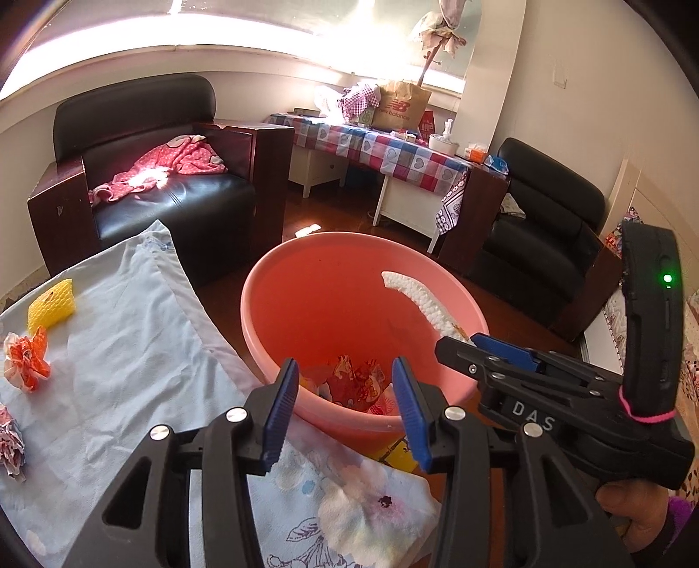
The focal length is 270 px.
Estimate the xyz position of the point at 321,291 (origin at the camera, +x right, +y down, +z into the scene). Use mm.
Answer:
(-30, -7, 316)

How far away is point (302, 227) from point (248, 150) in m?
0.619

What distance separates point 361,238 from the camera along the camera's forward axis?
30.6cm

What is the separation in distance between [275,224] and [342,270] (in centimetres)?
81.0

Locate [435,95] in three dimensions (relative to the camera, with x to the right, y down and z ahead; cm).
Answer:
(62.7, -143.1, 143.5)

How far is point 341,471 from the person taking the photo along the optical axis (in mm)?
148

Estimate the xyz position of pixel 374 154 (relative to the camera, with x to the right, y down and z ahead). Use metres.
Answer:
(0.140, -0.741, 1.256)

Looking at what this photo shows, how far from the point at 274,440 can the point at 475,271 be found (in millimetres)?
1341

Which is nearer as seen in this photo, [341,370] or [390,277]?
[390,277]

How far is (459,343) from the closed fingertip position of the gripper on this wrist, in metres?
0.076

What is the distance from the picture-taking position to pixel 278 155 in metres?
0.841

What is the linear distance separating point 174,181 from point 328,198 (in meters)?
1.132

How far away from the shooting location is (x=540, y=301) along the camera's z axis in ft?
3.576

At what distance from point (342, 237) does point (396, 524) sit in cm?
27.7

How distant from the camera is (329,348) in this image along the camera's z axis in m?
0.373

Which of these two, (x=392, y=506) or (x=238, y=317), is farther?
(x=238, y=317)

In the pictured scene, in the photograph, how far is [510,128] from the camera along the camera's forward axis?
127.8cm

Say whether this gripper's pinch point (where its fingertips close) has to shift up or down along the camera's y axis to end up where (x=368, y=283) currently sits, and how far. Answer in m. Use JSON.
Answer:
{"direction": "up", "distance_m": 0.052}

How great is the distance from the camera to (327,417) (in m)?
0.150

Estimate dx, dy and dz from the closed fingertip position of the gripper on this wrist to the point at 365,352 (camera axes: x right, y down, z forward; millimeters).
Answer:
(26, 46, 254)

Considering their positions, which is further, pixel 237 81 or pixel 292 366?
pixel 237 81

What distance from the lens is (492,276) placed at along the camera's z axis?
1.186 meters

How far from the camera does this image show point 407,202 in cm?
134.5

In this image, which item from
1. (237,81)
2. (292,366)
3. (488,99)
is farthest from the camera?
(488,99)

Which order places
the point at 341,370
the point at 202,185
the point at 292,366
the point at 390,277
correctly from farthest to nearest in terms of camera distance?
1. the point at 202,185
2. the point at 341,370
3. the point at 390,277
4. the point at 292,366

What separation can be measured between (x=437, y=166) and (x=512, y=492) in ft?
4.340

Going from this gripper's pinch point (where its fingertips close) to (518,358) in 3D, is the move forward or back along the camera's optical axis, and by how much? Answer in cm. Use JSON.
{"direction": "forward", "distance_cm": 2.8}
